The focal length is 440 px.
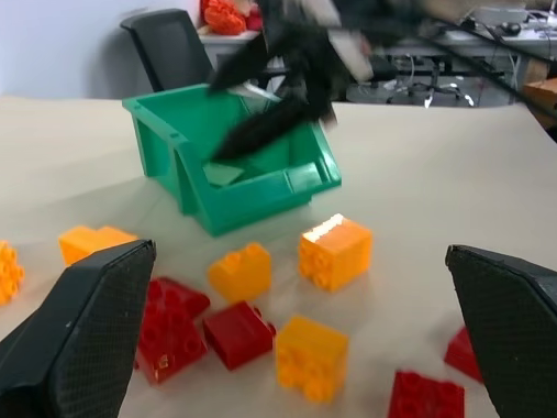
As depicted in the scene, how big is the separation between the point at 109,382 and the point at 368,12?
25.8 cm

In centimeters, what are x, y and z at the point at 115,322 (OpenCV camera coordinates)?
(-2.9, 2.0, 7.6)

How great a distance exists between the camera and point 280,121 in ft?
0.960

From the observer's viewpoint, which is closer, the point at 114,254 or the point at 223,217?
the point at 114,254

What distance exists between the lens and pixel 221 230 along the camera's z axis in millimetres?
356

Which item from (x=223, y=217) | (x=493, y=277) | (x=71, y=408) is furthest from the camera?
(x=223, y=217)

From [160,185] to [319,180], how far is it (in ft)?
0.563

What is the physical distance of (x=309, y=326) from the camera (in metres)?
0.225

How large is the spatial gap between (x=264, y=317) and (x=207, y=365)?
52mm

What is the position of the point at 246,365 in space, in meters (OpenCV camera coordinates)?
(-0.018, 0.089, 0.239)

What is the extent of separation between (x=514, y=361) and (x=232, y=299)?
22.4 centimetres

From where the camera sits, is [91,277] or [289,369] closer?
[91,277]

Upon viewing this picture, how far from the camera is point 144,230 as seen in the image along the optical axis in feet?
1.241

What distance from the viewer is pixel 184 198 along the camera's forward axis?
0.382m

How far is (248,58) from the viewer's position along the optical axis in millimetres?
288

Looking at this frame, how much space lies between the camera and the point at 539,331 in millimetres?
69

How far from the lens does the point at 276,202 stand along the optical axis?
0.367 m

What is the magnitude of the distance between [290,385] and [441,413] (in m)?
0.076

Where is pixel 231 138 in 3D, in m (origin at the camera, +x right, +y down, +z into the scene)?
(-0.033, -0.050, 0.308)

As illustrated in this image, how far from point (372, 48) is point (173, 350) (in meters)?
0.212

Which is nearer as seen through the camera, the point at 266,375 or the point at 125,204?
the point at 266,375

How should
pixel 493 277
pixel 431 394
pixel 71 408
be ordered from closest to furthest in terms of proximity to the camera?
pixel 71 408
pixel 493 277
pixel 431 394

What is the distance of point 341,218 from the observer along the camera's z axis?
322 millimetres
